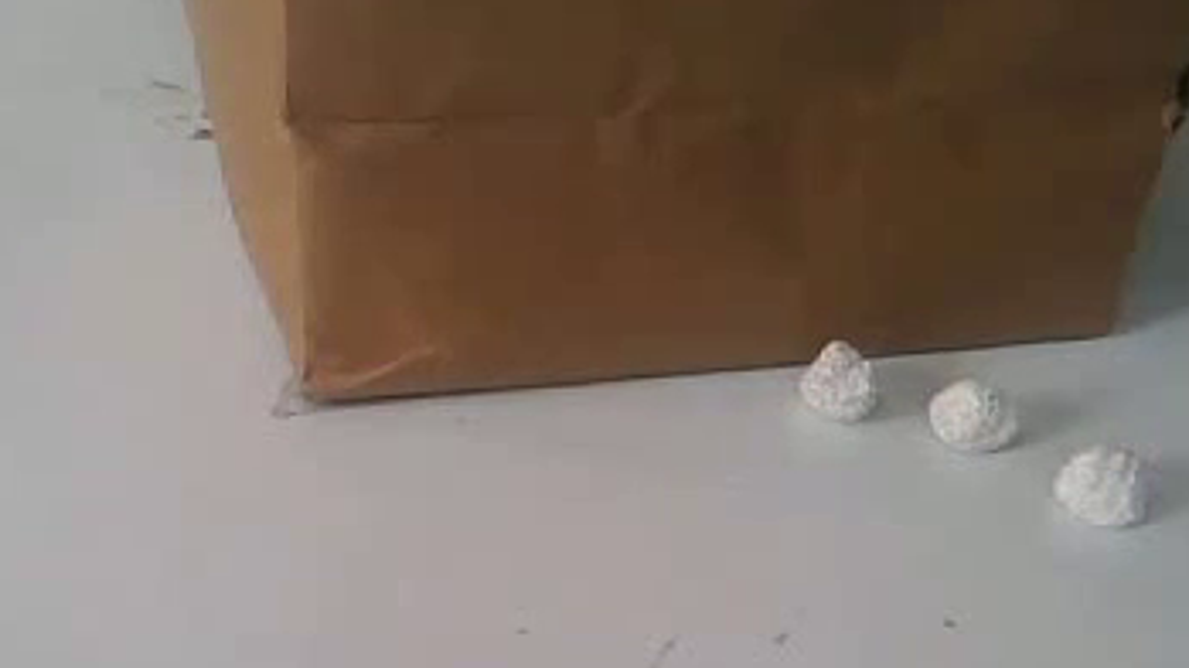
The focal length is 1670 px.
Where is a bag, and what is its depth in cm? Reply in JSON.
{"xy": [594, 97], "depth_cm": 35.8}
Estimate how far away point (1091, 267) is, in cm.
42.2
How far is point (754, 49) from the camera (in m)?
0.358
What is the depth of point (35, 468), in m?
0.395
